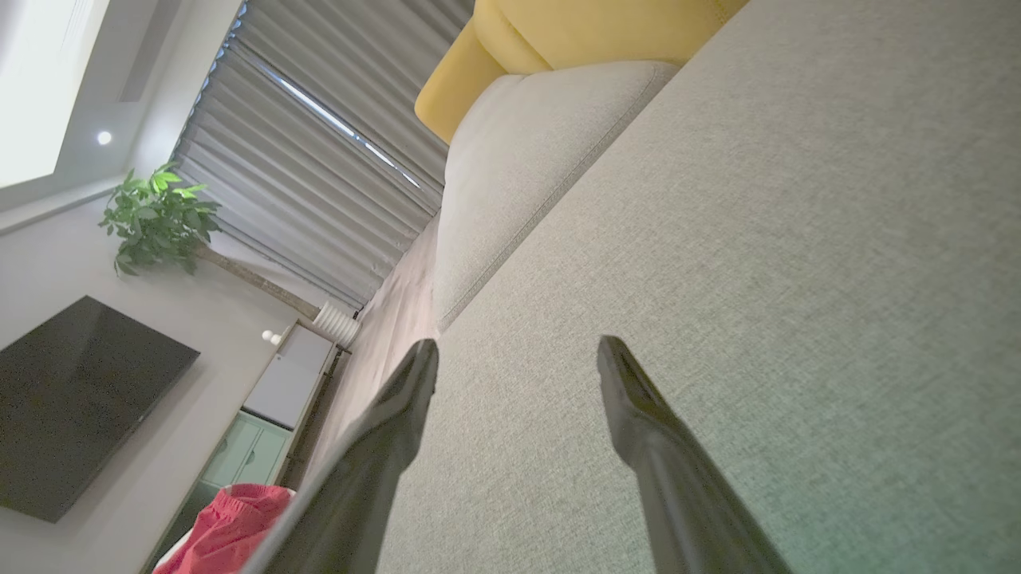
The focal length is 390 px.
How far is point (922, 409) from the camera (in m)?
0.11
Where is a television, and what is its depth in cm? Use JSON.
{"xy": [75, 406], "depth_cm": 187.5}
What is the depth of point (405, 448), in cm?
8.2
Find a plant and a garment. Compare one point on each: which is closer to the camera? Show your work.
Plant: at (156, 219), depth: about 265.2 cm
Garment: at (226, 531), depth: about 40.7 cm
Comparison: 40.7 < 265.2
Closer to the camera: garment
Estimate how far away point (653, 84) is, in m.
0.53
